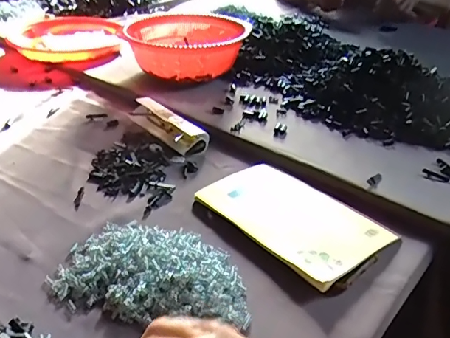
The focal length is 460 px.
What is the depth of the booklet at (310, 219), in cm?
54.8
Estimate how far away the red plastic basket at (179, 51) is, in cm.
90.1
